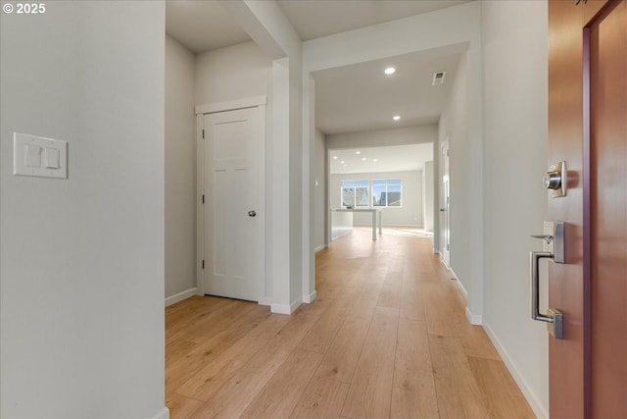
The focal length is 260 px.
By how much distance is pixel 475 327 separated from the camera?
7.06 ft

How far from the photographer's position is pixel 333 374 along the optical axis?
60.8 inches

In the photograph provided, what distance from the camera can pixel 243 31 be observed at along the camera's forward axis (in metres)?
2.70

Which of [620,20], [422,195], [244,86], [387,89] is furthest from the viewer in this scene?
[422,195]

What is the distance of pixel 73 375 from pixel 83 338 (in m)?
0.12

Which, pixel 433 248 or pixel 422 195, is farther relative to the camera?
pixel 422 195

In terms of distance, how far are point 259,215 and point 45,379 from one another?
200cm

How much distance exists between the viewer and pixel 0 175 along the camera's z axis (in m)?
0.71

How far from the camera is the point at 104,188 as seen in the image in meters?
0.96

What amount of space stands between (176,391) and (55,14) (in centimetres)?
174

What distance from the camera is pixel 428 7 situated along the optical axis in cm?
227

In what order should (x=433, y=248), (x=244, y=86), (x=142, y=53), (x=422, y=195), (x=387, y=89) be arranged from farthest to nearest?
1. (x=422, y=195)
2. (x=433, y=248)
3. (x=387, y=89)
4. (x=244, y=86)
5. (x=142, y=53)

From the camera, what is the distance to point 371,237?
8.32 metres

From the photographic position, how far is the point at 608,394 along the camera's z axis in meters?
0.56

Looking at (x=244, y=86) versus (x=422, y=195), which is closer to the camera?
(x=244, y=86)

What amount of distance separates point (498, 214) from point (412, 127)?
4.57m

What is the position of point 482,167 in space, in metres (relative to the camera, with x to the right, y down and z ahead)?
(1.42, -0.35, 2.14)

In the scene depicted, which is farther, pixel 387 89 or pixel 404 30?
pixel 387 89

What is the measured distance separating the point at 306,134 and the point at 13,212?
2.30 meters

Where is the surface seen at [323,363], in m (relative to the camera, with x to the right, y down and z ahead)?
(0.07, 1.00, 1.65)

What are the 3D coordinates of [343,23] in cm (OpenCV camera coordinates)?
(29, -179, 246)

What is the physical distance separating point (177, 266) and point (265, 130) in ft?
5.78

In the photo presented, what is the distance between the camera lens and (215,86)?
2.96 meters
